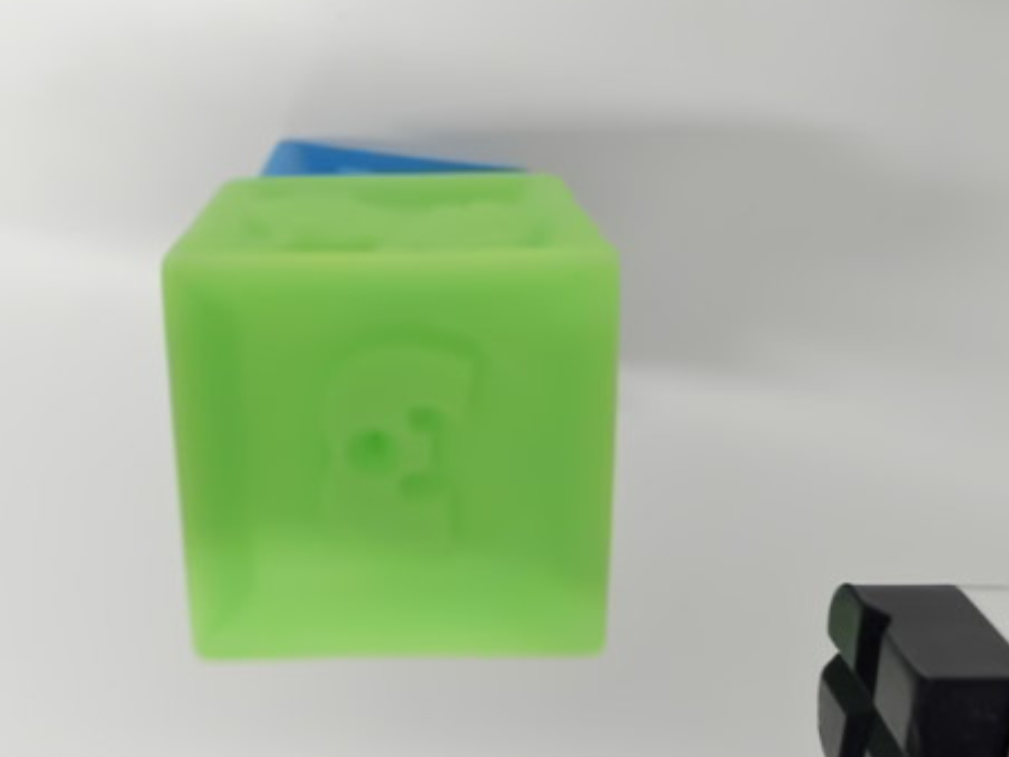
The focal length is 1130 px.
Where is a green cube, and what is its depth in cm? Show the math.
Pixel: (391, 340)
Opposite edges: (174, 418), (611, 413)
Span in pixels = √((611 − 174)² + (418 − 413)²) = 437 px
Physical span ≈ 5.4 cm
Depth = focal length × physical span ÷ span in pixels = 1130 × 5.4 ÷ 437 = 14.0 cm
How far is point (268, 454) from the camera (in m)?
0.14
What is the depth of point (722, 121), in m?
0.23
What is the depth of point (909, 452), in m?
0.25
